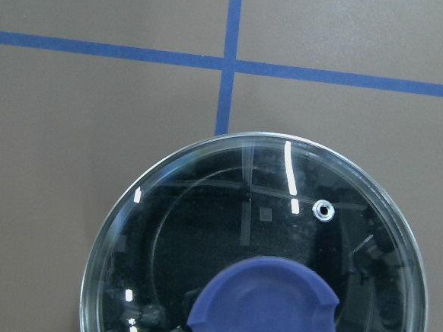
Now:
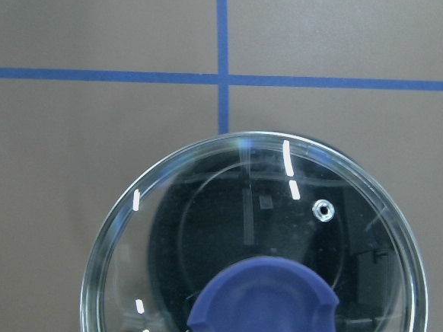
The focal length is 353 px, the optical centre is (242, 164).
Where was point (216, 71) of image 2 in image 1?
[221, 55]
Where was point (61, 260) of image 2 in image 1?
[18, 257]
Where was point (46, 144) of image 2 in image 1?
[15, 121]
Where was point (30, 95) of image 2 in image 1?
[4, 63]
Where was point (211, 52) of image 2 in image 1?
[218, 31]
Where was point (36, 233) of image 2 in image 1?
out of view
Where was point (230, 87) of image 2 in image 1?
[236, 74]
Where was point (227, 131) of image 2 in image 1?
[227, 127]
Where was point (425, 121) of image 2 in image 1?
out of view
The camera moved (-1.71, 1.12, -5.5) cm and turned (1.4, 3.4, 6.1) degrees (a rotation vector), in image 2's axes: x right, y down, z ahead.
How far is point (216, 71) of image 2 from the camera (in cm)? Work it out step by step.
Same point in image 1: (221, 55)
Lens distortion: small
Without the rotation = (221, 55) rotated by (-1.4, -3.4, -6.1) degrees = (189, 68)
Shift in x = 189 − 216 = -27 px
Pixels from centre = 189 − 242 = -53 px
Depth = (focal length × move right − pixels from centre × move ahead) ÷ shift = (353 × (-1.71) − (-53) × (-5.5)) ÷ (-27) = (-603.63 − 291.5) ÷ (-27) = -895.13 ÷ (-27) = 33.2 cm
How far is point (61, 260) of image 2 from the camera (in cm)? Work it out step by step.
Same point in image 1: (18, 257)
Lens distortion: small
Without the rotation = (18, 257) rotated by (-1.4, -3.4, -6.1) degrees = (-2, 296)
Shift in x = -2 − 61 = -63 px
Pixels from centre = -2 − 242 = -244 px
Depth = (focal length × move right − pixels from centre × move ahead) ÷ shift = (353 × (-1.71) − (-244) × (-5.5)) ÷ (-63) = (-603.63 − 1342) ÷ (-63) = -1945.63 ÷ (-63) = 30.9 cm
